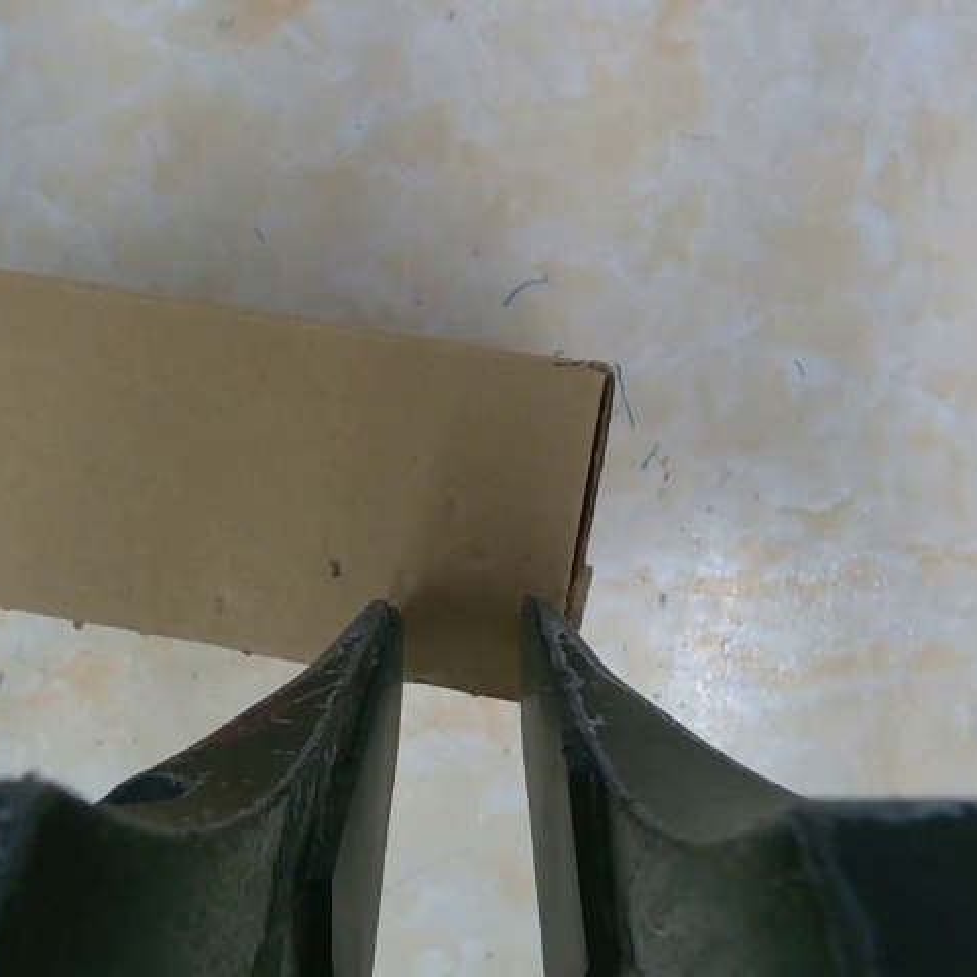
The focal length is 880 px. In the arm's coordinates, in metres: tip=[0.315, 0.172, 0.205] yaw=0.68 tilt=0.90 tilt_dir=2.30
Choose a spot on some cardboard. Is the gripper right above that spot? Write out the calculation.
Cardboard: at (66, 448)
Spot straight below the gripper: (461, 613)
Error right in the image: about -0.072 m
Error up in the image: about 0.029 m
Image right, in the arm's axes = (cos(yaw), sin(yaw)) = (cos(0.68), sin(0.68)) = (0.778, 0.629)
Image up, in the arm's axes = (-sin(yaw), cos(yaw)) = (-0.629, 0.778)
Move = error right * image right + error up * image up = -0.072 * (0.778, 0.629) + 0.029 * (-0.629, 0.778) = (-0.074, -0.023) m
Goal = tip + move = (0.315, 0.172) + (-0.074, -0.023) = (0.241, 0.149) m
Distance to move = sqrt((-0.074)^2 + (-0.023)^2) = 0.077 m
Lined up (within 0.02 m)? 0.077 >= 0.02, so no
